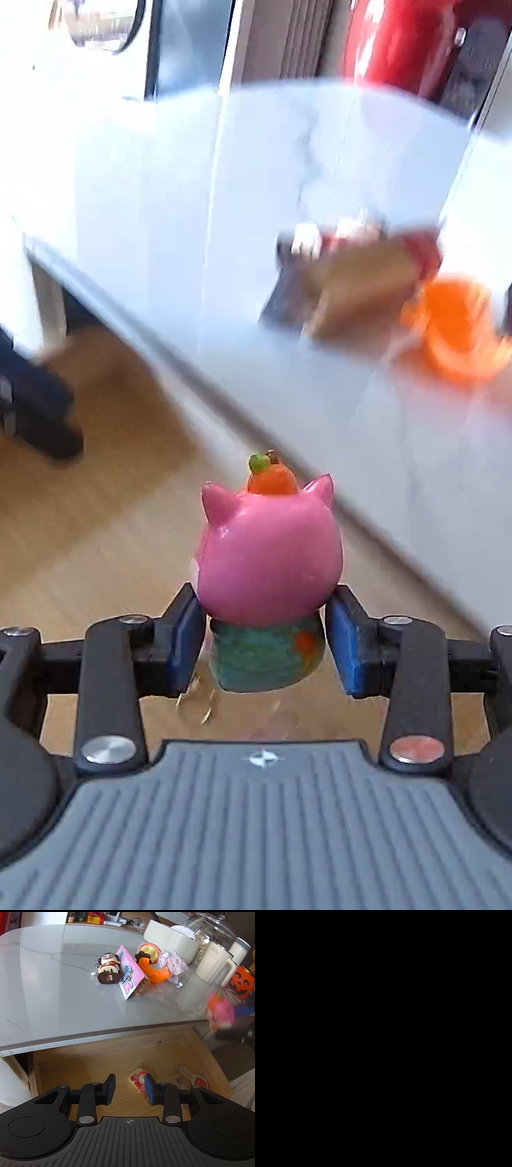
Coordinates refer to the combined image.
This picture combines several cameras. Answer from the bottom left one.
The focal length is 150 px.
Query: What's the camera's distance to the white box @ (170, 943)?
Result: About 37.3 cm
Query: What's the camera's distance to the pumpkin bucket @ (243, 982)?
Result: About 39.8 cm
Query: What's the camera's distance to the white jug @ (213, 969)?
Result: About 35.8 cm
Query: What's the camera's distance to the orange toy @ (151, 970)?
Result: About 23.6 cm
